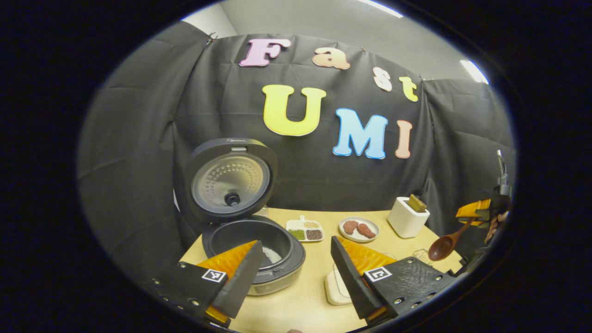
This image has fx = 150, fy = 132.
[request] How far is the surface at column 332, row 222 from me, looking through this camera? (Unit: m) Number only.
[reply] 0.738
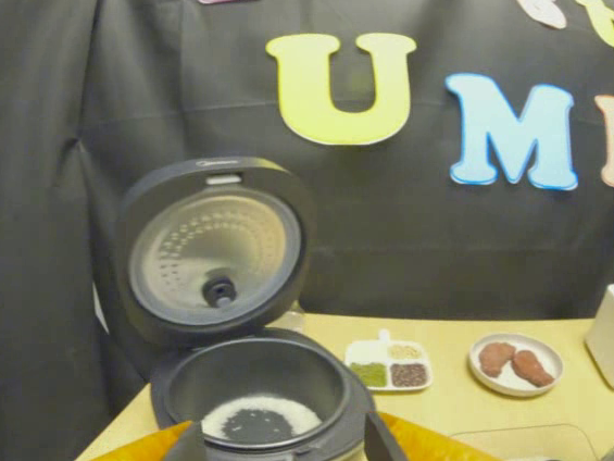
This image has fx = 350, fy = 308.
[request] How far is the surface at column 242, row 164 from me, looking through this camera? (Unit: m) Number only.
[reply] 0.340
